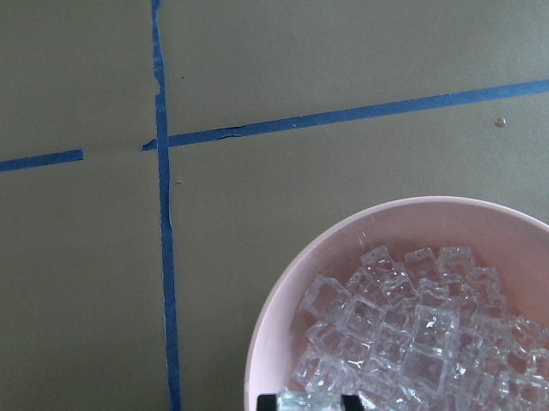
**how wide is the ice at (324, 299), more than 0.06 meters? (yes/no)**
No.

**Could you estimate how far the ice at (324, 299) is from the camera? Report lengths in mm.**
263 millimeters.

